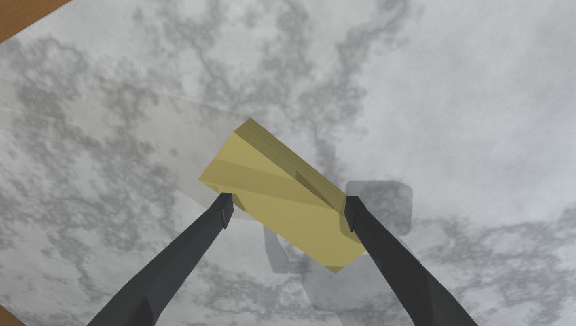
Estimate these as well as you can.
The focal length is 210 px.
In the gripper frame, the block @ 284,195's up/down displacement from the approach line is 0.2 inches up.
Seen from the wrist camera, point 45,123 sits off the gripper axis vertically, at 1.7 inches up.
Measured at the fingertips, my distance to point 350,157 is 3.1 inches.
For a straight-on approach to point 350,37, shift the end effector 1.8 inches right and 4.4 inches up.
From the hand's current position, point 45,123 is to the left.
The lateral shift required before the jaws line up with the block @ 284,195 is 0.1 inches left.
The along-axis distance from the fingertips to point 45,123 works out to 2.5 inches.
